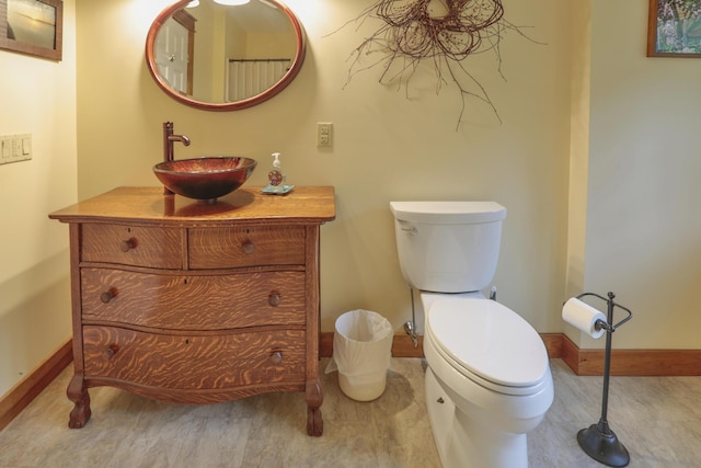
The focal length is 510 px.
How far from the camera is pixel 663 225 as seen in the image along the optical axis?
2.15 m

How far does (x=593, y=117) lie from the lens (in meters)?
2.08

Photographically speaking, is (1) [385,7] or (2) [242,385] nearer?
(2) [242,385]

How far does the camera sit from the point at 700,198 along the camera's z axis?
2.13 meters

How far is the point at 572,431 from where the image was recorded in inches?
73.1

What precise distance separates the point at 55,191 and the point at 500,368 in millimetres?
1876

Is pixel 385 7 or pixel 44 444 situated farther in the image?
pixel 385 7

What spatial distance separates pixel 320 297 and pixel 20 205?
1251 millimetres

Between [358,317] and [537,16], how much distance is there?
150 cm

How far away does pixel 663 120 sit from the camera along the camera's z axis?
6.84 ft

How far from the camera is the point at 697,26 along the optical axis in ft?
6.64

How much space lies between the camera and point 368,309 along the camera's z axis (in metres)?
2.38

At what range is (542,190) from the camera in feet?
7.49

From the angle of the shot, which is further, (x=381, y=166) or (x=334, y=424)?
(x=381, y=166)

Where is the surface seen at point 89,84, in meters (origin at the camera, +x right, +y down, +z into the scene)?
(-1.13, -0.64, 2.21)

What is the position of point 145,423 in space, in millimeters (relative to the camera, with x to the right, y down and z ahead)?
(-763, 704, 1894)

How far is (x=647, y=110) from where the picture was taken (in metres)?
2.08

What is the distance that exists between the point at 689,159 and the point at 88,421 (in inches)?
102

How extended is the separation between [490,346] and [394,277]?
34.2 inches

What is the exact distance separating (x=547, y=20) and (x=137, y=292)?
1.96 m

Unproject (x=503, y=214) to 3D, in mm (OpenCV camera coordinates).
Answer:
(606, -78, 2021)
